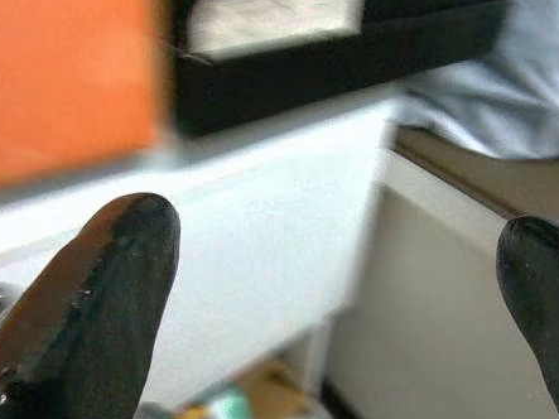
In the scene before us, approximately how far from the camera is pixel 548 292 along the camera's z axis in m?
0.081

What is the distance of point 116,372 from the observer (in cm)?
7.3

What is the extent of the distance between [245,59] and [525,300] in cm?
15.7

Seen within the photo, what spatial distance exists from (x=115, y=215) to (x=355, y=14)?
0.616 feet

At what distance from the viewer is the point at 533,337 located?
0.087 m

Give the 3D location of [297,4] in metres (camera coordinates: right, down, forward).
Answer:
(0.007, -0.086, 0.213)

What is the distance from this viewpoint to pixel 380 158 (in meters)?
0.346

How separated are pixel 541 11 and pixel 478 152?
0.096m

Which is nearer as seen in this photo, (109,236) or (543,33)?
(109,236)

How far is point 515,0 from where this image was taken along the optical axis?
298 mm

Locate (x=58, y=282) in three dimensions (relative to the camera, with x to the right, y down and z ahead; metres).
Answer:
(-0.028, 0.009, 0.067)

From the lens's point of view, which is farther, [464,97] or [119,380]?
[464,97]

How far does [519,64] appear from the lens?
30.9cm

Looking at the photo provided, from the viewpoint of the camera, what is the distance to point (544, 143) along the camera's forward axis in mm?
344

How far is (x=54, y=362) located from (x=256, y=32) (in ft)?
0.575

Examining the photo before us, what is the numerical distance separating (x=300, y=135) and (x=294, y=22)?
7.9 cm

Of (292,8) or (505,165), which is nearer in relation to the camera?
(292,8)

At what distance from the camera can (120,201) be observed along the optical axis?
89mm

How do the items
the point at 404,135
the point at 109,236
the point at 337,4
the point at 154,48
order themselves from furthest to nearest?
the point at 404,135 > the point at 337,4 > the point at 154,48 > the point at 109,236

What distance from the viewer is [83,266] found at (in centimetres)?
6.9

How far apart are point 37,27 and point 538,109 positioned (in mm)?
292

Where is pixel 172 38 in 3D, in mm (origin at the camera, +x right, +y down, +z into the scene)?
(-39, -63, 190)

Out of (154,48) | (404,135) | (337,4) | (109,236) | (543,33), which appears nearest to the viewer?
(109,236)
